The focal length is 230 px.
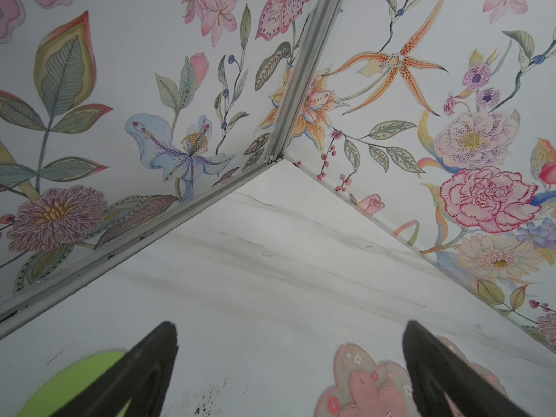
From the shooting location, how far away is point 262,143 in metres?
0.58

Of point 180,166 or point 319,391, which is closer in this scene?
point 319,391

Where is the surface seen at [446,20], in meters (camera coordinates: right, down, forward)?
(0.285, -0.296, 0.373)

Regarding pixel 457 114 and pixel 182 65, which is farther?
pixel 457 114

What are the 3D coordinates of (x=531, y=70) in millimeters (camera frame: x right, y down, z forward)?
(406, -205, 348)

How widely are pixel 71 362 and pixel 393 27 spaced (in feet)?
2.03

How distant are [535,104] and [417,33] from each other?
22.3 centimetres

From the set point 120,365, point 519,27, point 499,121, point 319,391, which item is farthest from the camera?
point 499,121

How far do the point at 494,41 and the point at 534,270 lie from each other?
41.8 cm

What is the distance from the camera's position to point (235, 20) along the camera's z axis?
0.31 m

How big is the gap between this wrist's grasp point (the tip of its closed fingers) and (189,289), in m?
0.24

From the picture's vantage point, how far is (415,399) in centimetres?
8.6

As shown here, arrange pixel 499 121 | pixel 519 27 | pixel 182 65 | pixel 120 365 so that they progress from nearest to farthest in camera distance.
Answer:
pixel 120 365 < pixel 182 65 < pixel 519 27 < pixel 499 121

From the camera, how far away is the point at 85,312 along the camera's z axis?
249 millimetres

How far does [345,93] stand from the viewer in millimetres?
499

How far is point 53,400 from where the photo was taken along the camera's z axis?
0.20 m

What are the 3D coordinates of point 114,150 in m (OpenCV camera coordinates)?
(-0.190, -0.063, 0.284)

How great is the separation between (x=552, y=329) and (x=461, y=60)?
22.01 inches

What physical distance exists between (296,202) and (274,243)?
4.75 inches

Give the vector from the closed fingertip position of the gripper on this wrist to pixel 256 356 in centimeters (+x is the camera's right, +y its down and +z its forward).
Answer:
(-2.8, 10.9, 17.7)

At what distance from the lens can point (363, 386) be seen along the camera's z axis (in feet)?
0.94

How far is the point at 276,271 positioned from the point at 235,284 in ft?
0.22

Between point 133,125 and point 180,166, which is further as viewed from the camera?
point 180,166

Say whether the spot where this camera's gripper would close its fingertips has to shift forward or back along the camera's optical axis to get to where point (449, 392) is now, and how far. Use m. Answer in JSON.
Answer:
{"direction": "back", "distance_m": 0.027}

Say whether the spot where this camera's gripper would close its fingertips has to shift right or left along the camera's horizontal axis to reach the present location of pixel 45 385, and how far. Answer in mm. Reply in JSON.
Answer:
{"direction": "left", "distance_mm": 191}

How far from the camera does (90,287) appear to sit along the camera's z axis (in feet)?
0.87

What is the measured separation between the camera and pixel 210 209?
393mm
